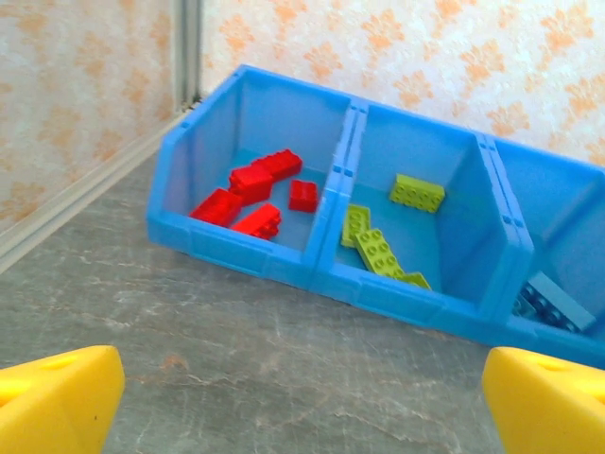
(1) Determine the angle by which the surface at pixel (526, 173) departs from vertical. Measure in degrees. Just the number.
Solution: 2
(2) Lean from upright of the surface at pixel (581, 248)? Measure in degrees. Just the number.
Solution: 0
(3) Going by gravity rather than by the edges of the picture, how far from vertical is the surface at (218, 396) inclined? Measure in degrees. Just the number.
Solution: 90
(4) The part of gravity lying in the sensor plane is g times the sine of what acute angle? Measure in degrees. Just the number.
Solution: 48
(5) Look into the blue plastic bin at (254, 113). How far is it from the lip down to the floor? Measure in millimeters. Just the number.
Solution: 109
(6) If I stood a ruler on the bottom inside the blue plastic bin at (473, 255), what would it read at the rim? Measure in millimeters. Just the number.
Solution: 109
